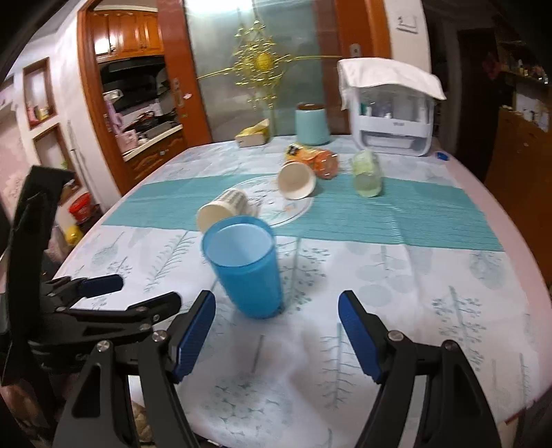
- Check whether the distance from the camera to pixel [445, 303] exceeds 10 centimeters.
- yes
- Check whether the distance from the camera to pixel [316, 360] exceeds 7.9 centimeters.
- yes
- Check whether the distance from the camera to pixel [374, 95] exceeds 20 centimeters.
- yes
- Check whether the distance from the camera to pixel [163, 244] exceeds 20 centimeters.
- yes
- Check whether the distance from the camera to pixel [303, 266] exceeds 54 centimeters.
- no
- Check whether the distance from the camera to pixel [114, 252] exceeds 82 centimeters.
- no
